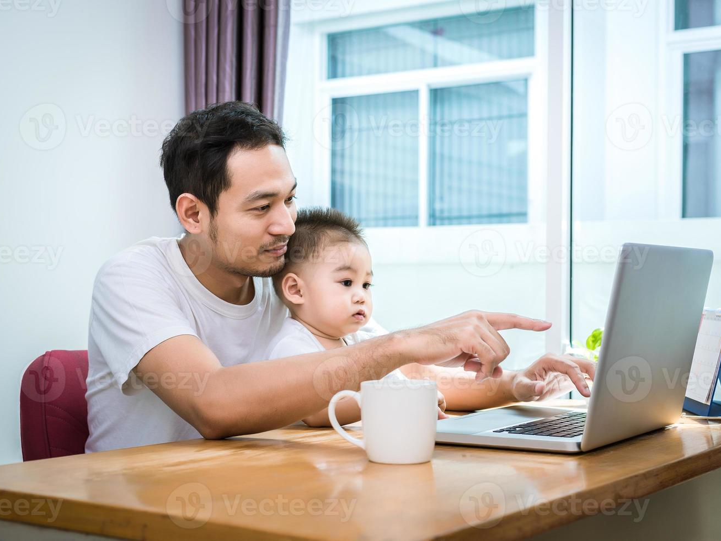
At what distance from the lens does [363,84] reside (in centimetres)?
304

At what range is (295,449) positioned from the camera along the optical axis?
0.96 m

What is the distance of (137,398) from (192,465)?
1.79ft

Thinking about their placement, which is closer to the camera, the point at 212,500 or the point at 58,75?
the point at 212,500

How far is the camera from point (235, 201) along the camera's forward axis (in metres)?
1.40

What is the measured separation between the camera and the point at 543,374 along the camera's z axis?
129cm

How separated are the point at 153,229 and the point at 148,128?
1.27 feet

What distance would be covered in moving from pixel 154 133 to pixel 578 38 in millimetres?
1610

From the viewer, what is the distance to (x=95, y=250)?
8.49 feet

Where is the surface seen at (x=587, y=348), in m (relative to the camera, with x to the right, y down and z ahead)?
(0.70, 0.24, 2.24)

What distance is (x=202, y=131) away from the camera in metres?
1.46

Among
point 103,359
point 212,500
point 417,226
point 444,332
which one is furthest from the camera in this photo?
point 417,226

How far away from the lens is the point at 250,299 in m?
1.55

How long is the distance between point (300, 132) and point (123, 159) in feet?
2.39

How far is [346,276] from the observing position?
55.1 inches

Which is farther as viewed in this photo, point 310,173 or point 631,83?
point 310,173

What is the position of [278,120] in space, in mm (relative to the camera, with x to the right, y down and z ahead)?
(-317, -583, 2832)

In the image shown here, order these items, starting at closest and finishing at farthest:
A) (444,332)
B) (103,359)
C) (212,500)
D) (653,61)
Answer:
(212,500) → (444,332) → (103,359) → (653,61)

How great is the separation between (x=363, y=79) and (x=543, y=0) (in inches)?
30.8

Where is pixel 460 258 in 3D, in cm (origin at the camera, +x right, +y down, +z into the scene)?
(38, -5, 271)

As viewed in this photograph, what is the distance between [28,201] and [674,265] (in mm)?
2025

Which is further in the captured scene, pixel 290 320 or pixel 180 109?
pixel 180 109

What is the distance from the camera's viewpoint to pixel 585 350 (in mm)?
2248
